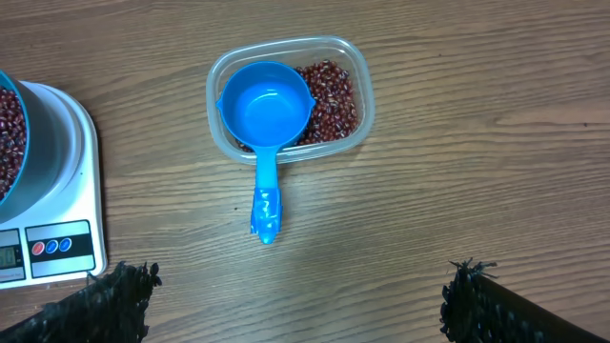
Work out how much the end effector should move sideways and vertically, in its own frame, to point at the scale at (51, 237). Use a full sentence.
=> The in-plane displacement from the gripper axis to the scale at (51, 237) amounts to 0.270 meters to the left and 0.131 meters down.
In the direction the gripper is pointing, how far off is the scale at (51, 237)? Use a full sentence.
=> In the pointing direction, the distance still to close between the jaws and the scale at (51, 237) is 0.195 meters.
